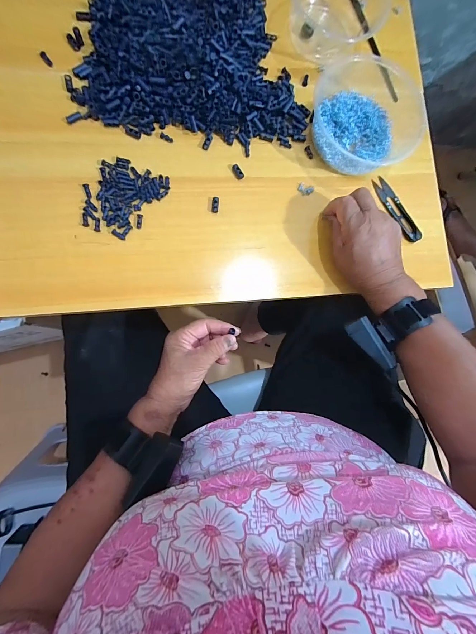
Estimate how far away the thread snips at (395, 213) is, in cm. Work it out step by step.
Edge pixels: (372, 180), (415, 243)
True size ≈ 10.7 cm
Size in pixels = √((415 − 372)² + (243 − 180)²) = 76 px
Focal length ≈ 290 px
Distance from the camera = focal length × true size ÷ size in pixels = 290 × 10.7 ÷ 76 = 40.8 cm
